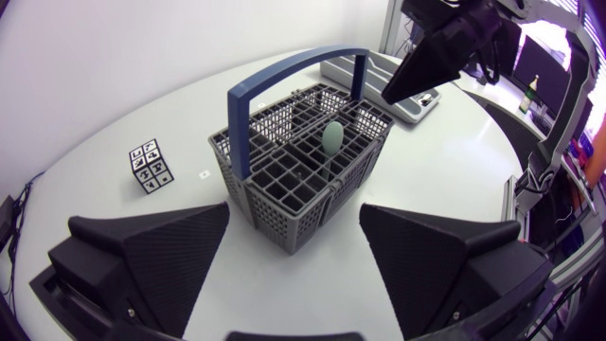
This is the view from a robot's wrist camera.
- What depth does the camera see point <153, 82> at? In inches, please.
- 20.2 inches.
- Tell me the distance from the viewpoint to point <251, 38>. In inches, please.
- 26.2 inches.
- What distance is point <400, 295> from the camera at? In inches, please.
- 2.5 inches.
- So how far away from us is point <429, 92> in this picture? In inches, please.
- 24.2 inches.
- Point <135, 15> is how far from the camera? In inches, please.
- 13.9 inches.
